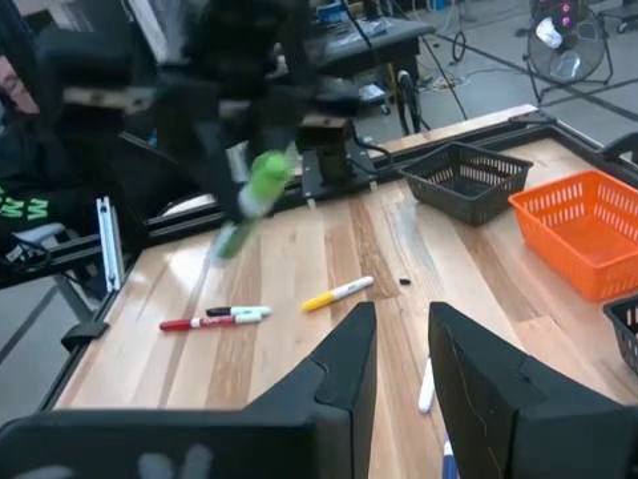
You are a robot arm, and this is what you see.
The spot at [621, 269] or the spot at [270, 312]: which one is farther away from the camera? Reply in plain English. That would be the spot at [270, 312].
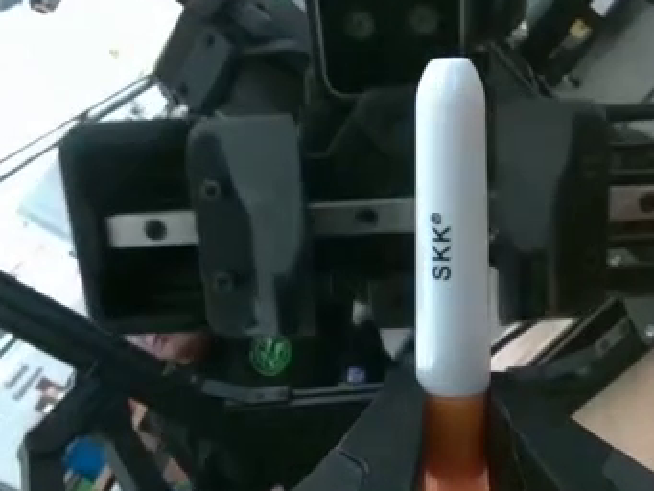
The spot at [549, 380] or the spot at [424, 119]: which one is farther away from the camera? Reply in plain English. That would be the spot at [549, 380].
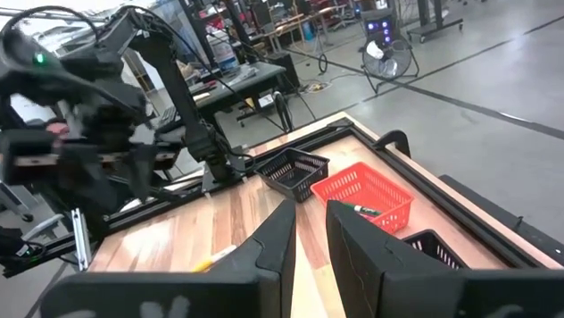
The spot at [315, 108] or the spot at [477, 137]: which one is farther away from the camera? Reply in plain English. That would be the spot at [315, 108].
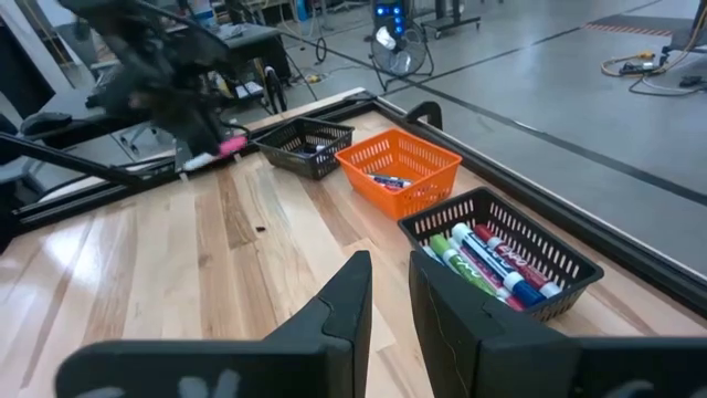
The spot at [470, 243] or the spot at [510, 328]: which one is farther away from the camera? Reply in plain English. That would be the spot at [470, 243].
